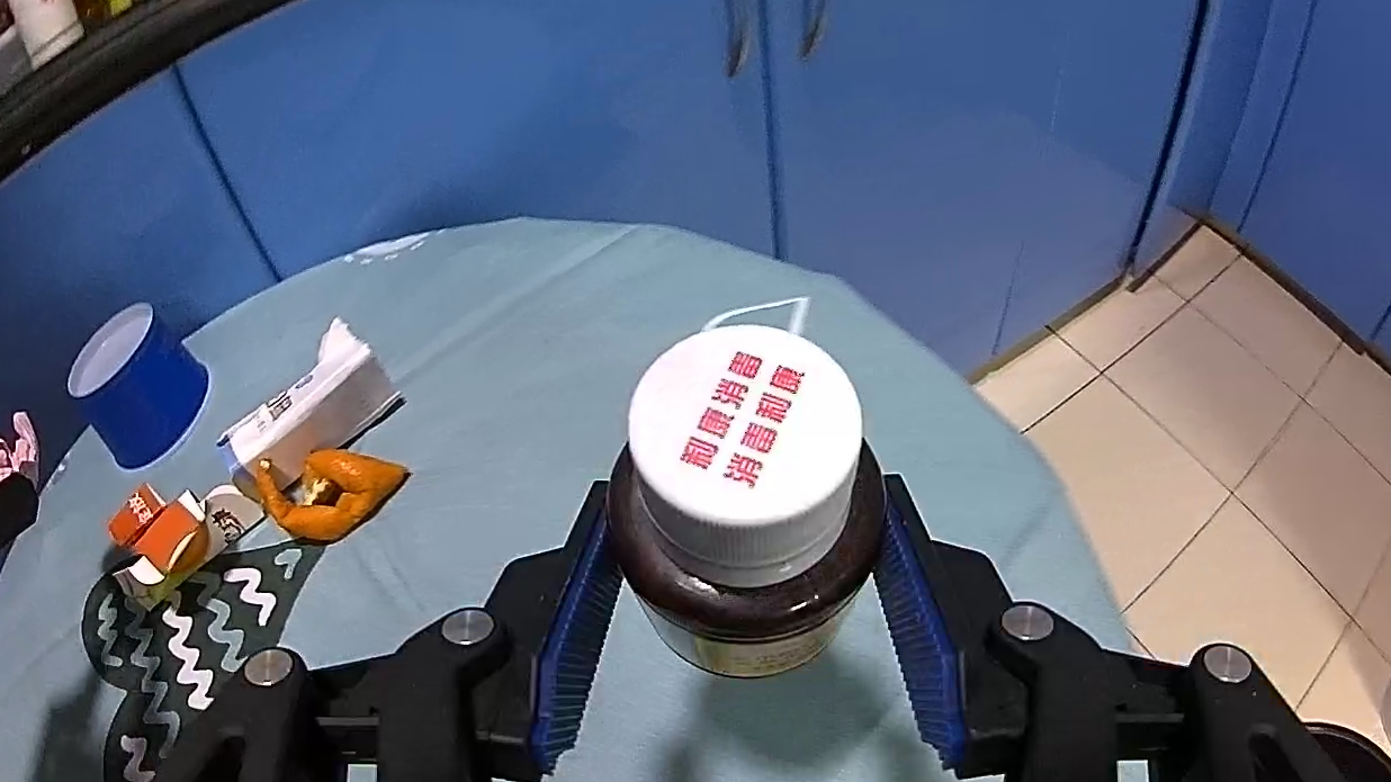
Does the white cap located at x=744, y=420 stretch wider than 0.047 m? True or false?
False
For this image, determine the depth of the white cap located at x=744, y=420. Reply in plain English.
That's 0.083 m.
